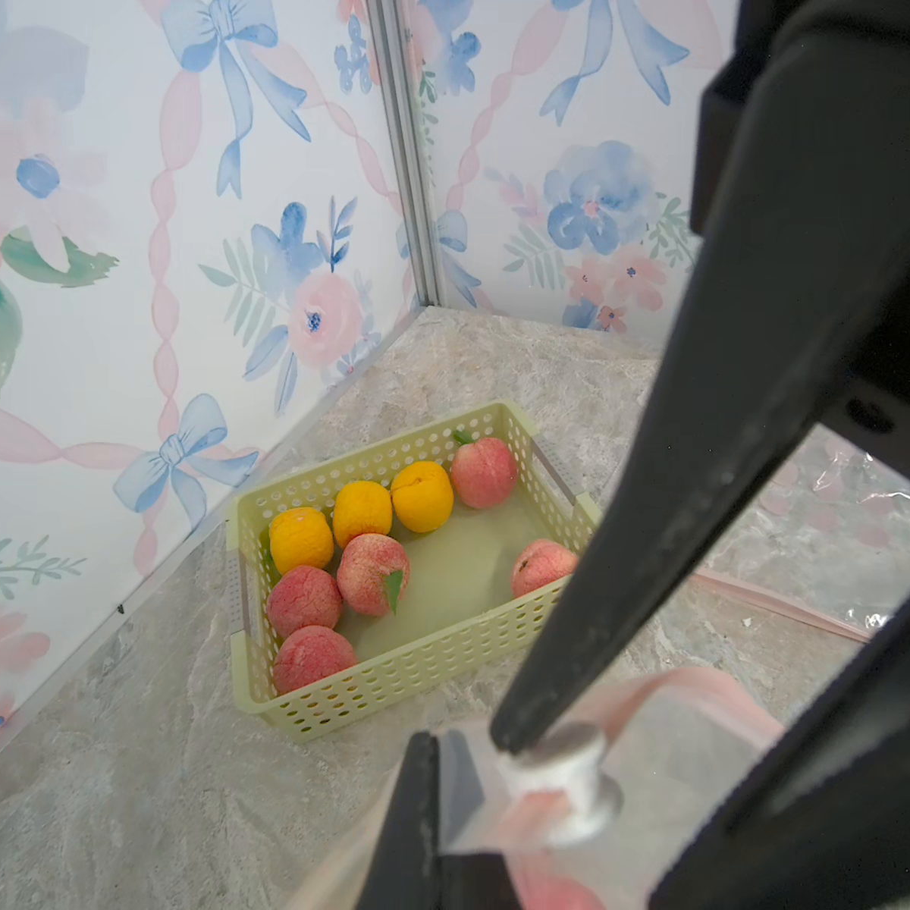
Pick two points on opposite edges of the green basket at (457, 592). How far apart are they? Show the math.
Real size ≈ 21.8 cm
Edges: (353, 452), (447, 677)
Size in the image = √((447 - 353)² + (677 - 452)²) = 244 px
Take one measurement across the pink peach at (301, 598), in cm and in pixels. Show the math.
Real size ≈ 5.9 cm
Edges: (267, 606), (338, 591)
Size in the image = √((338 - 267)² + (606 - 591)²) = 73 px
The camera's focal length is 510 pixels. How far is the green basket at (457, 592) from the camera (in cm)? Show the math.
Distance from the camera = focal length × real size / size in the image = 510 × 21.8 / 244 = 45.6 cm
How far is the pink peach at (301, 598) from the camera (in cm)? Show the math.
Distance from the camera = focal length × real size / size in the image = 510 × 5.9 / 73 = 41.2 cm
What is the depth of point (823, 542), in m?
0.45
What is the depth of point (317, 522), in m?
0.48
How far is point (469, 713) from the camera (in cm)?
39.5
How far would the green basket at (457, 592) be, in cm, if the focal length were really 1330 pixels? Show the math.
Distance from the camera = focal length × real size / size in the image = 1330 × 21.8 / 244 = 118.8 cm
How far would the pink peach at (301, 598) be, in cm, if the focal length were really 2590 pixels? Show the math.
Distance from the camera = focal length × real size / size in the image = 2590 × 5.9 / 73 = 209.3 cm
